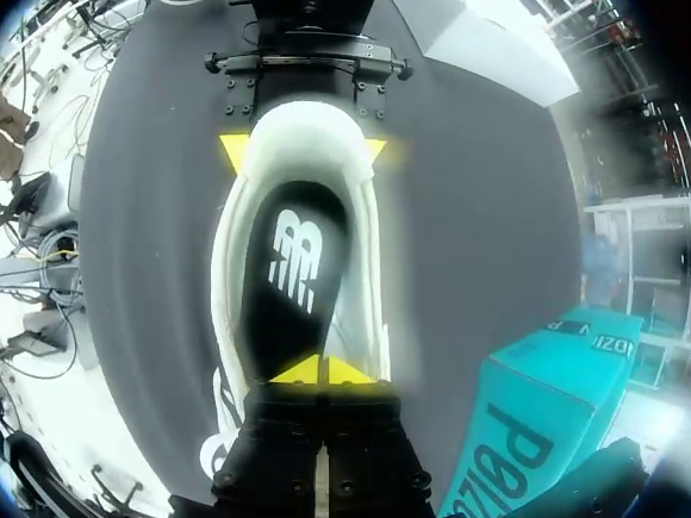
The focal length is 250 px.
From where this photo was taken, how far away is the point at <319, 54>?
roughly 0.125m
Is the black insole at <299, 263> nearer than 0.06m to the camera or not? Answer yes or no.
no
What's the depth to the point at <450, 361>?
roughly 0.226m
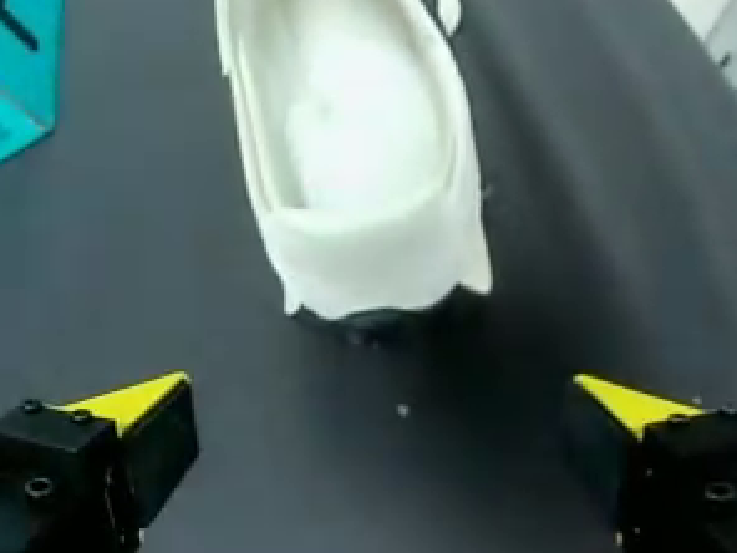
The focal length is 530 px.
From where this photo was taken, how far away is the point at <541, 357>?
roughly 0.228m
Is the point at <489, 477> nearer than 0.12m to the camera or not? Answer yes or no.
no
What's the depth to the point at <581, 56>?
roughly 0.252m
